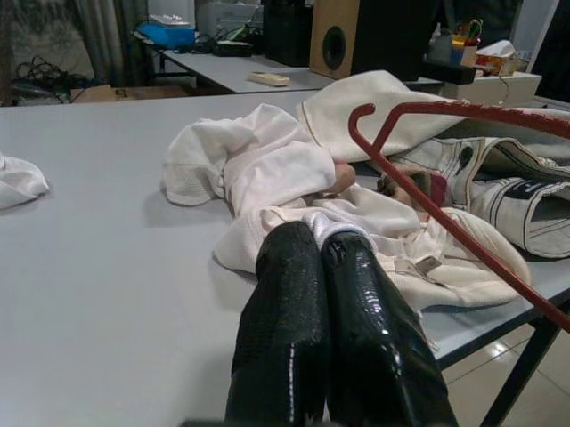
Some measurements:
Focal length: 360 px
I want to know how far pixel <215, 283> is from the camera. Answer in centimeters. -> I'd estimate 27.7 cm.
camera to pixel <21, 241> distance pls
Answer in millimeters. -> Around 305 mm.
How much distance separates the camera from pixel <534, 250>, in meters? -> 0.310 m, roughly.
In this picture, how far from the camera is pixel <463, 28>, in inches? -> 44.1 in.
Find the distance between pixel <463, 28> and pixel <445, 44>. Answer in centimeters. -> Around 7.6 cm.
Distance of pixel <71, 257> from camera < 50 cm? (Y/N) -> Y.
